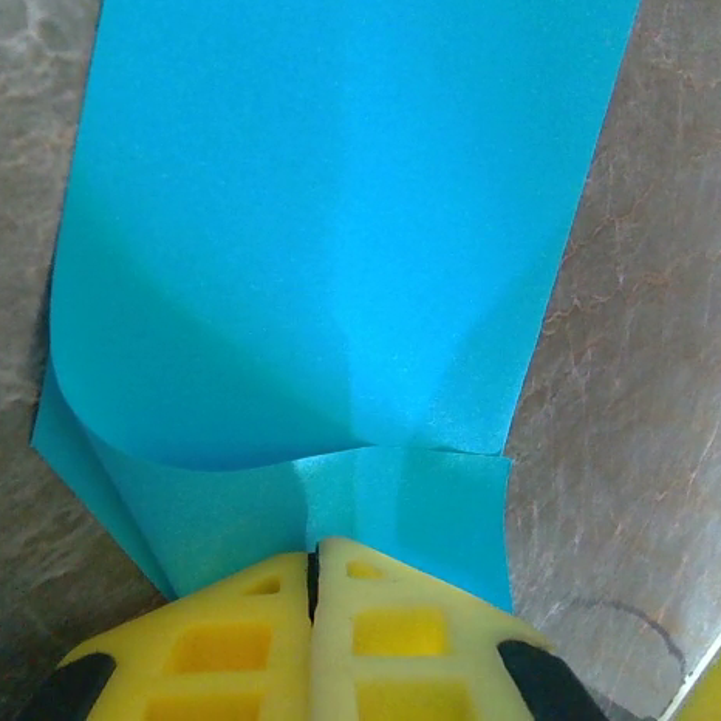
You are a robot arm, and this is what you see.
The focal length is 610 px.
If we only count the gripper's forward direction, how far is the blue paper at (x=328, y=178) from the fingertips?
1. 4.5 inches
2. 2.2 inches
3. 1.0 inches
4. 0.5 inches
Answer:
4.
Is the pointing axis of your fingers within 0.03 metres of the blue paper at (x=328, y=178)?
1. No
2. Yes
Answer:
1.
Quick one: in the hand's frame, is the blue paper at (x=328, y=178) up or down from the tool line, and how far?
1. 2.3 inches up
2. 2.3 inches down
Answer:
1.
